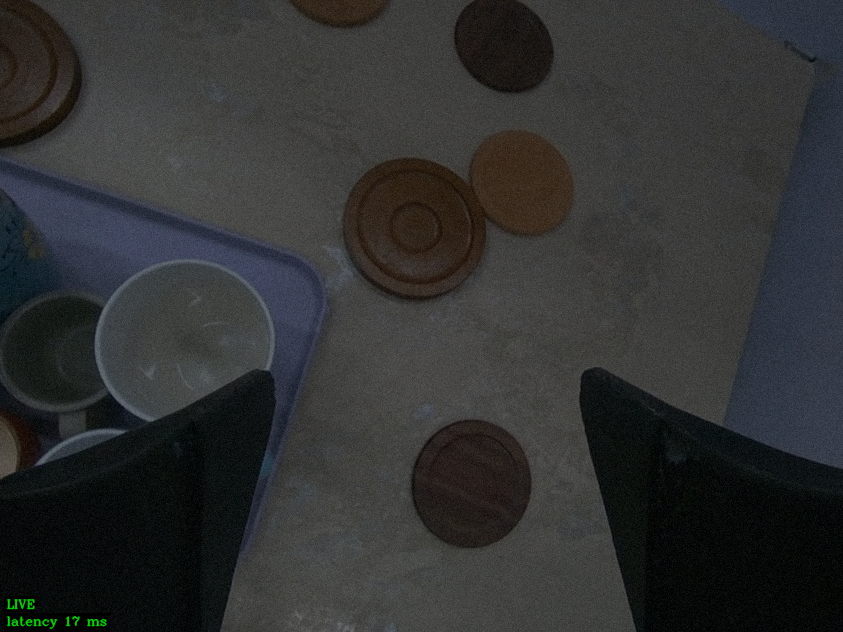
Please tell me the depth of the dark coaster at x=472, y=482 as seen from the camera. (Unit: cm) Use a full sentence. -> The range from the camera to the dark coaster at x=472, y=482 is 37.5cm.
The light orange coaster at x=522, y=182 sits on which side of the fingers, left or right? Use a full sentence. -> The lateral correction needed for the light orange coaster at x=522, y=182 is to the right.
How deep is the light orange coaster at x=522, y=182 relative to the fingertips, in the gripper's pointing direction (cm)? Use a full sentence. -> The axial distance from the jaws to the light orange coaster at x=522, y=182 is 27.5cm.
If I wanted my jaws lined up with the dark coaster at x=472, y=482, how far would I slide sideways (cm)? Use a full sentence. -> Relative to the jaws, the side-to-side position of the dark coaster at x=472, y=482 is 3.2cm to the right.
